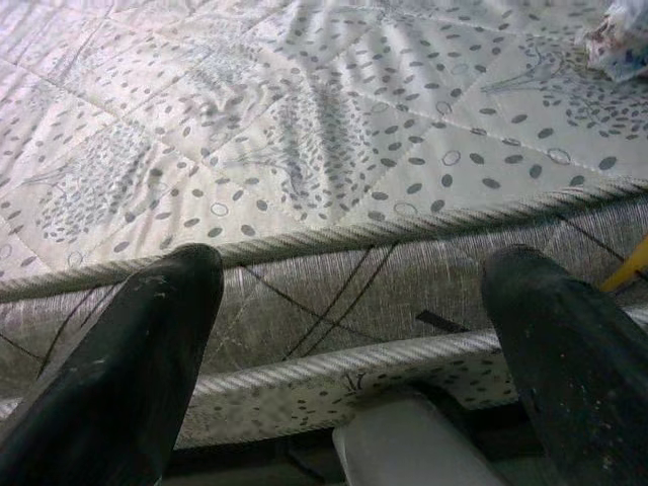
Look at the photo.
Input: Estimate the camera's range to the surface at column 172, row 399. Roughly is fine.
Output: Approximately 3 inches.
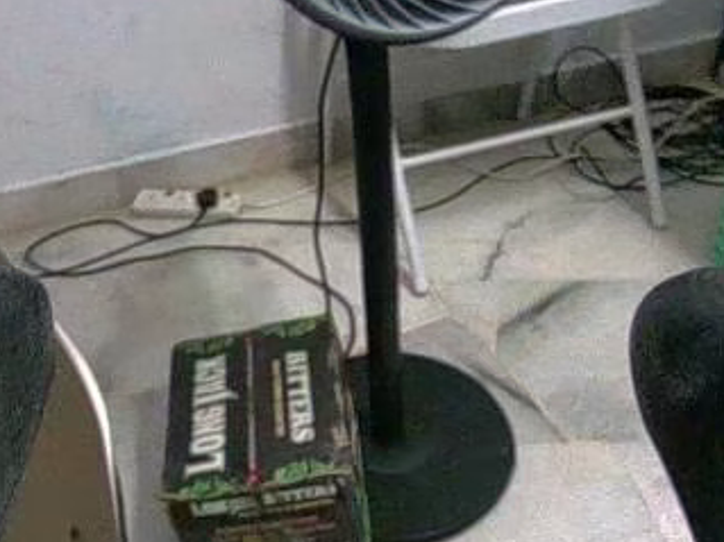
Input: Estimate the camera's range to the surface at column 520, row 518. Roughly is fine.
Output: Approximately 39 inches.
